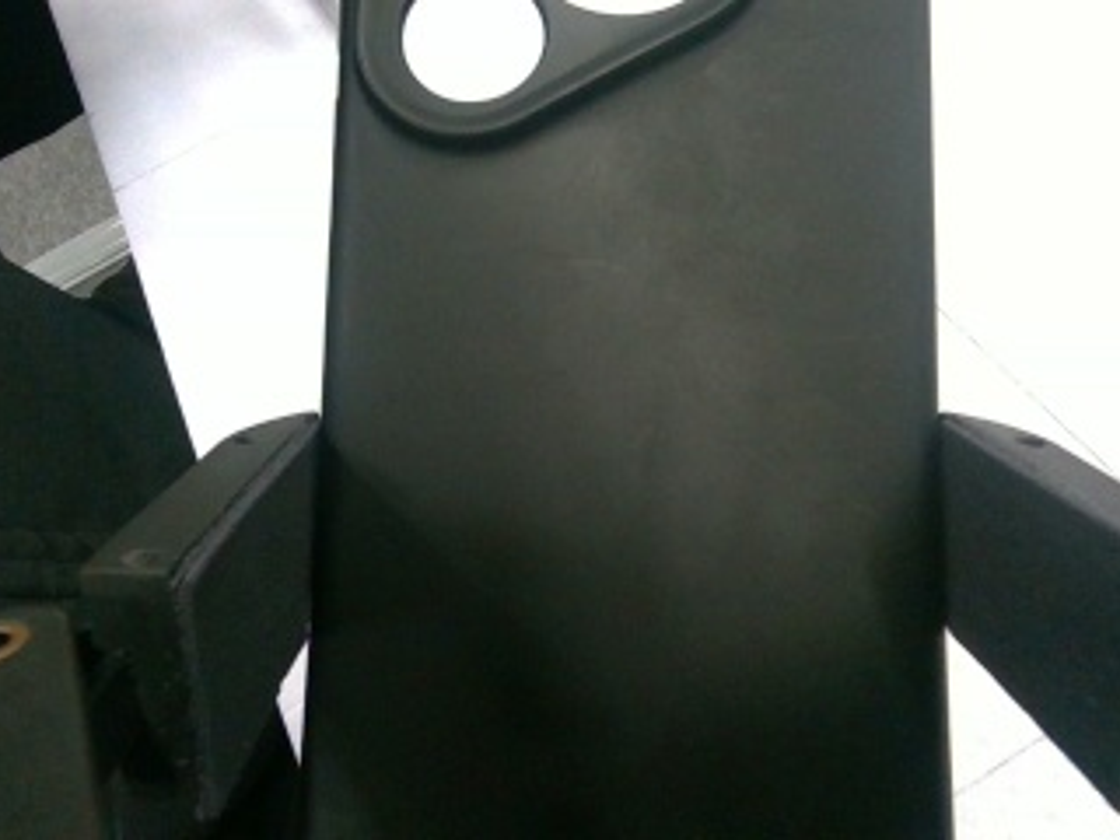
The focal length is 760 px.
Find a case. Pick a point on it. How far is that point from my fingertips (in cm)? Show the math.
Where the fingertips would meet: at (611, 463), depth: about 11.2 cm
Case: at (624, 435), depth: about 8.2 cm
Ahead = object depth - fingertip depth = 8.2 - 11.2 = -3.0 cm
Right of the fingertips: about -0.1 cm
Down from the fingertips: about -0.5 cm
Straight-line distance = sqrt(ahead^2 + right^2 + down^2) = sqrt((-3.0)^2 + (-0.1)^2 + (-0.5)^2) = 3.0 cm
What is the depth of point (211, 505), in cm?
6.6
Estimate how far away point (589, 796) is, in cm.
8.0
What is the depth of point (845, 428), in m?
0.08
